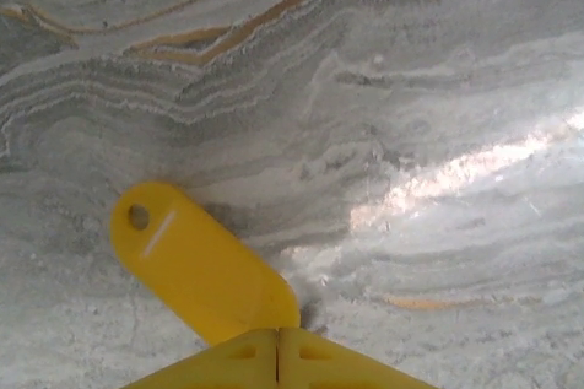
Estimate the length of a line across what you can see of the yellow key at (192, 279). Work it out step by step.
Actual span ≈ 2.2 cm
Opposite edges: (169, 307), (232, 234)
Apparent span = √((232 − 169)² + (307 − 234)²) = 96 px
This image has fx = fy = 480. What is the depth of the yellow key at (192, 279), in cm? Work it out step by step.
Depth = focal length × actual span / apparent span = 480 × 2.2 / 96 = 11.0 cm
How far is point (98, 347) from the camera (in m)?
0.126
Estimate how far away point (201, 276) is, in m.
0.104
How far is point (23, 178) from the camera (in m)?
0.108
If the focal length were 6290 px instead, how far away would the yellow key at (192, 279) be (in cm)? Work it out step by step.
Depth = focal length × actual span / apparent span = 6290 × 2.2 / 96 = 144.1 cm
